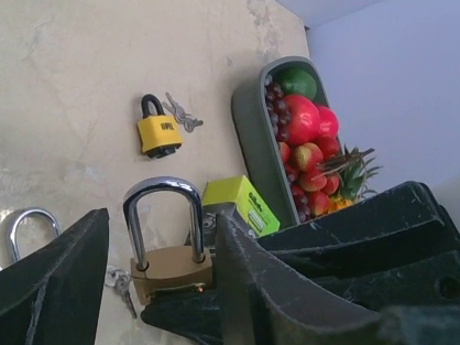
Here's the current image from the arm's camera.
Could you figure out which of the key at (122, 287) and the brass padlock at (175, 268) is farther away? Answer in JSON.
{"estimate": "key"}
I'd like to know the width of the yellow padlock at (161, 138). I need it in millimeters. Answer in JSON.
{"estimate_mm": 44}
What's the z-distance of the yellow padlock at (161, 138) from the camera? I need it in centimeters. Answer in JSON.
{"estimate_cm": 44.9}
